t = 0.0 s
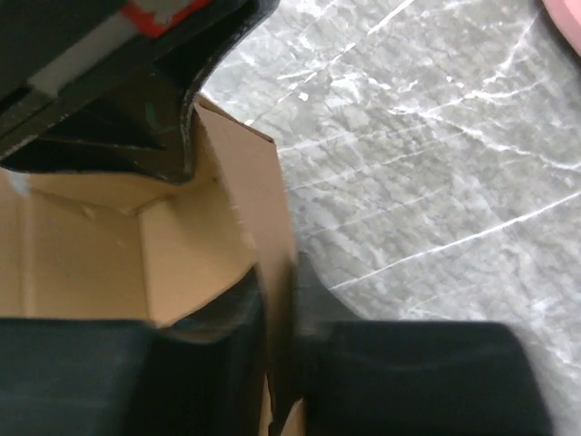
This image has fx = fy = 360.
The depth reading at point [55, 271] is seven inches.
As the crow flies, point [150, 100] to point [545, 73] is thirteen inches.
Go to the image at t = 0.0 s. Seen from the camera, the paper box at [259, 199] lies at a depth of five inches.
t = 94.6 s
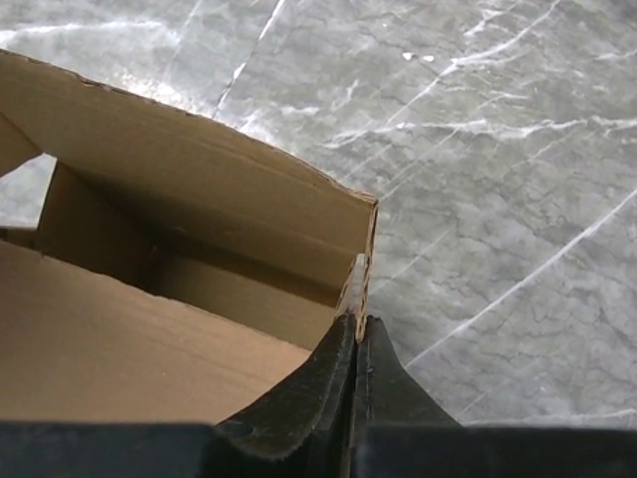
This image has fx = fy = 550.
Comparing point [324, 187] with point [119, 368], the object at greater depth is point [119, 368].
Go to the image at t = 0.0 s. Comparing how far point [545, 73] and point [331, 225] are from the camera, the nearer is point [331, 225].
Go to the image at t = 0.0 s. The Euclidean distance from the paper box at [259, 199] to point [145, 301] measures five inches.
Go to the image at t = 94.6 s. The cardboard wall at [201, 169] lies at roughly six inches from the camera.
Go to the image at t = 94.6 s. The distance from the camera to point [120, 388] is six inches.
